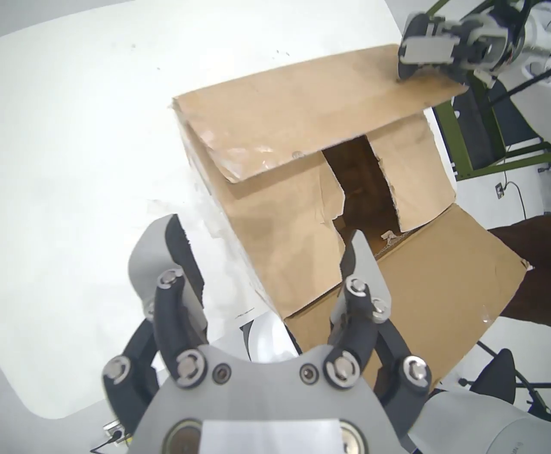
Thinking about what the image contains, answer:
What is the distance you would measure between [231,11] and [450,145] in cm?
94.5

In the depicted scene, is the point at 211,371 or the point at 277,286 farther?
the point at 277,286

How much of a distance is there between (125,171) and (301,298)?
318 millimetres

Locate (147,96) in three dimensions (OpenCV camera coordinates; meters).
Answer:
(-0.196, -0.216, 0.322)

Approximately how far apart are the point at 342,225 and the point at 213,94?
0.32 meters

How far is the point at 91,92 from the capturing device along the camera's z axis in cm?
29.8

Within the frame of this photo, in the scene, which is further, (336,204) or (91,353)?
(91,353)

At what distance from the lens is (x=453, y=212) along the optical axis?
0.27 m

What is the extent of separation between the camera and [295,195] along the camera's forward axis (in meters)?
0.21

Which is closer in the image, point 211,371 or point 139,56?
point 211,371

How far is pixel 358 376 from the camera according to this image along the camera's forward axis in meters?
0.06

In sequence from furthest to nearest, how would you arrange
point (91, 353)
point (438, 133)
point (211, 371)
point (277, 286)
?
point (438, 133) → point (91, 353) → point (277, 286) → point (211, 371)

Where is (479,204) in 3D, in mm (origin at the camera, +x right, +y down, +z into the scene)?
(1656, -189, 1502)

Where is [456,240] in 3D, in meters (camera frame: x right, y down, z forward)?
(0.241, 0.015, 0.250)

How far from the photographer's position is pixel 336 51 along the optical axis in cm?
42.8

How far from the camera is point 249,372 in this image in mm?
60

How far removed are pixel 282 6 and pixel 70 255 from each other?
1.971 ft

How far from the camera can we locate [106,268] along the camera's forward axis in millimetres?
300

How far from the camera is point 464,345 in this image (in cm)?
18.9

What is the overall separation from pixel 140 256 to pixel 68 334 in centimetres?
34.5

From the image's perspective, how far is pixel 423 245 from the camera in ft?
0.82

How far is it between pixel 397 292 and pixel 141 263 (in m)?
0.25

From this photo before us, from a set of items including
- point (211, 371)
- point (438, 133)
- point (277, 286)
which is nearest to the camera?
point (211, 371)
